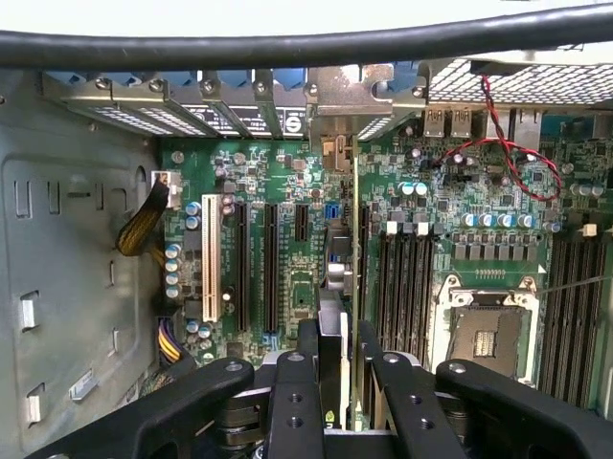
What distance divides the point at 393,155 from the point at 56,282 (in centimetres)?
20.6

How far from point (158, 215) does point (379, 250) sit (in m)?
0.147

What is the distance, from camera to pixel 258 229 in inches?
10.32

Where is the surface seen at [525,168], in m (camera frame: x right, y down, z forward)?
(0.154, -0.046, 0.262)

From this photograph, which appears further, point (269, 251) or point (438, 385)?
point (269, 251)

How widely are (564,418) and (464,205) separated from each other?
20.1 cm

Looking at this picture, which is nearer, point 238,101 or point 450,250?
point 238,101

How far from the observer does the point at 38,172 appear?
0.477ft

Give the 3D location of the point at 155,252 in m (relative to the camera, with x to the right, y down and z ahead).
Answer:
(-0.102, 0.013, 0.257)

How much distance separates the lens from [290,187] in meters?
0.260

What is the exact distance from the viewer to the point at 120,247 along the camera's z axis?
199 millimetres

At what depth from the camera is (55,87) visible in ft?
0.469

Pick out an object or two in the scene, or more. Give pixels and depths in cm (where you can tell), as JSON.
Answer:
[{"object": "gpu", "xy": [339, 270]}, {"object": "open CPU socket", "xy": [488, 339], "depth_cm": 27.4}, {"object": "green motherboard", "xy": [449, 200], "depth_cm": 26.2}]

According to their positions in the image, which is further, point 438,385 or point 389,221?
point 389,221

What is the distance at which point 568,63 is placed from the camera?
0.109 meters

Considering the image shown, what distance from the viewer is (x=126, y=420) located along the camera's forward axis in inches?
3.13

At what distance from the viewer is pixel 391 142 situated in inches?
10.12

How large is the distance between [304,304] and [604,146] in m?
0.239
